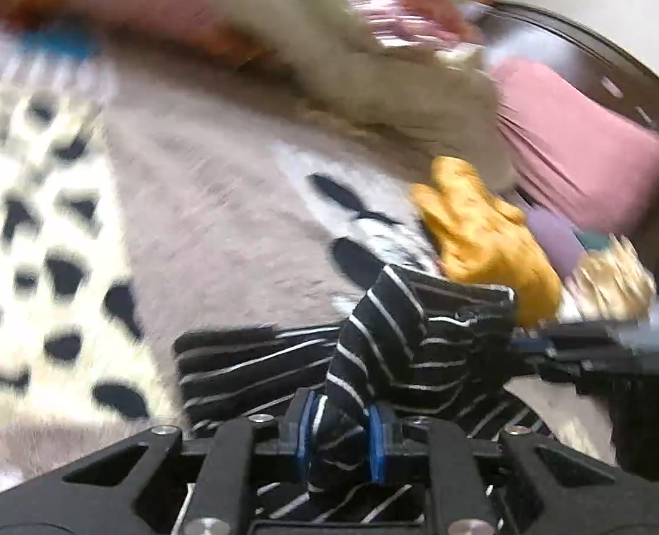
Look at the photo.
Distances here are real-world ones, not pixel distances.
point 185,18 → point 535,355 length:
18.3 inches
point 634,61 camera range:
38.1 inches
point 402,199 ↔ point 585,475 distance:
18.4 inches
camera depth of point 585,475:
2.7 inches
